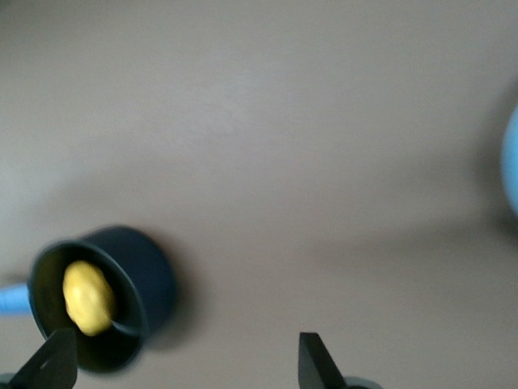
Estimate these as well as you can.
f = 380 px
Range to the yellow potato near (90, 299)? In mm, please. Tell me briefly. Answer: From the lens, the yellow potato near (90, 299) is about 460 millimeters away.
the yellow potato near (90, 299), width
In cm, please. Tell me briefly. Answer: The real-world width of the yellow potato near (90, 299) is close to 5.8 centimeters.
